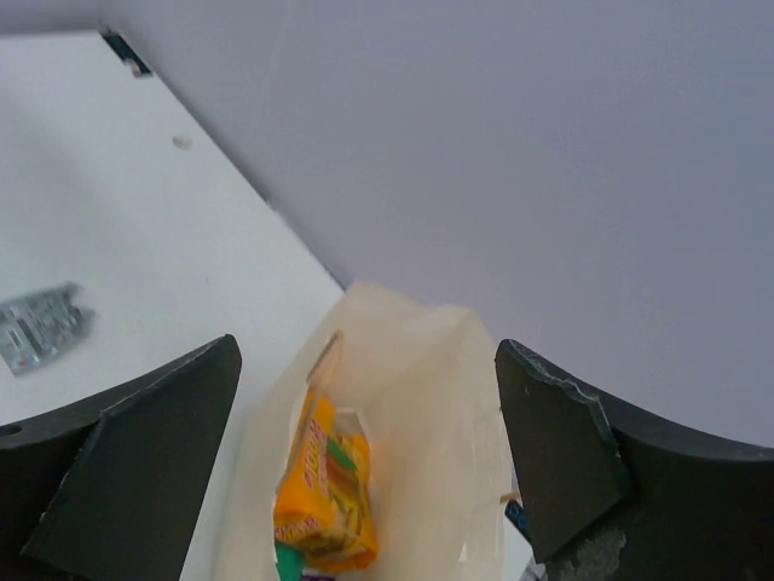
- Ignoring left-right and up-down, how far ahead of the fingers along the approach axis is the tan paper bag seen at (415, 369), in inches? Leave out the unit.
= 6.6
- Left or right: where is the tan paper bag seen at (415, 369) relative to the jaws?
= right
